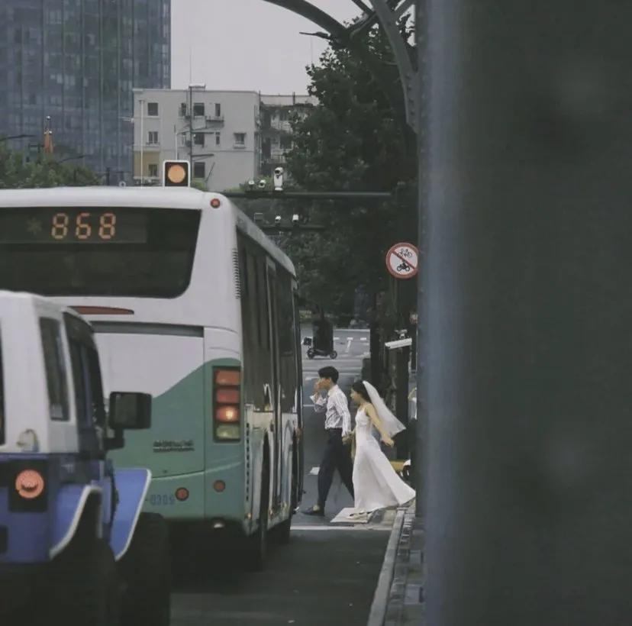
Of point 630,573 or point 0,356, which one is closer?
point 630,573

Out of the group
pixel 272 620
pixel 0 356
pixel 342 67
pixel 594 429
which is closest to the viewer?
pixel 594 429

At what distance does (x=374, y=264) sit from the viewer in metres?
51.4

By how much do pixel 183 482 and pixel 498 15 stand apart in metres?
11.8

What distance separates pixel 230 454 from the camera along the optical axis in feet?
43.3

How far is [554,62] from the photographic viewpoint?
1.43 metres

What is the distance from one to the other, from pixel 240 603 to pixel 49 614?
6114 mm

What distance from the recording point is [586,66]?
1.41 meters

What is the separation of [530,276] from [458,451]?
15cm

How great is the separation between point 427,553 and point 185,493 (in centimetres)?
1167

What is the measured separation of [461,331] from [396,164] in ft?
166

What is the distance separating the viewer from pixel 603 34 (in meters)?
1.42

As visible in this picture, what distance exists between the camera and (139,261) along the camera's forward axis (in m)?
13.3

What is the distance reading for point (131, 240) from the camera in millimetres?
13320

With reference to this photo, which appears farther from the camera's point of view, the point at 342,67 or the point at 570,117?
the point at 342,67

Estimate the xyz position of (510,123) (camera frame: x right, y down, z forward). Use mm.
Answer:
(153, -149, 1446)

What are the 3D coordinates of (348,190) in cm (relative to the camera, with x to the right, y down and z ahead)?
(90, -339, 5094)

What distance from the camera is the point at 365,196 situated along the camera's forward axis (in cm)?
3462

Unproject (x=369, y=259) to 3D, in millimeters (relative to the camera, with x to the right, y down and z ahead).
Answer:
(1504, -1483, 51438)

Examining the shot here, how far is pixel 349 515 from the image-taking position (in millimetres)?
22844

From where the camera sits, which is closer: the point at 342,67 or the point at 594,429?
the point at 594,429

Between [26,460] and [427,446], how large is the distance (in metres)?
5.43

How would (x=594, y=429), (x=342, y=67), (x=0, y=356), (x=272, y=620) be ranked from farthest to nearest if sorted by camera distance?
1. (x=342, y=67)
2. (x=272, y=620)
3. (x=0, y=356)
4. (x=594, y=429)
